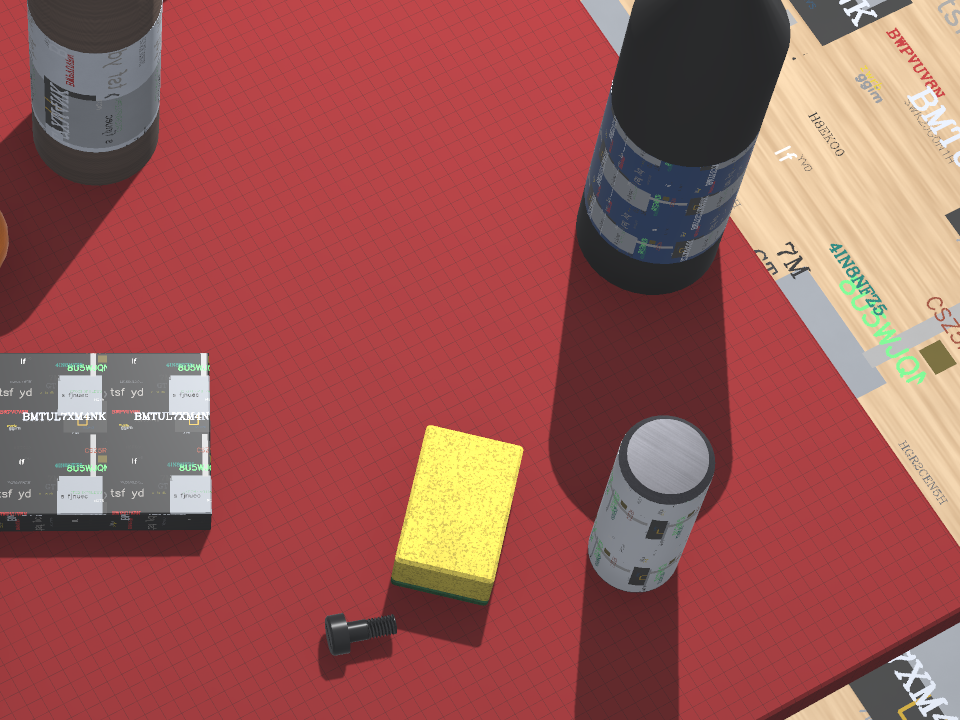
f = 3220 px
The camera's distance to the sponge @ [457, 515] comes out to 1.8 meters.
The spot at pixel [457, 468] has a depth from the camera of 1.8 meters.
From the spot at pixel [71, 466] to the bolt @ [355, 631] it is 0.2 meters.
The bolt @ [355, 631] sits 1.8 meters from the camera.
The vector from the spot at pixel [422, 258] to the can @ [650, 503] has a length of 0.3 meters.
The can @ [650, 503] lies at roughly 1.7 meters from the camera.
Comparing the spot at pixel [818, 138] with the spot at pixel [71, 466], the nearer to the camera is the spot at pixel [71, 466].
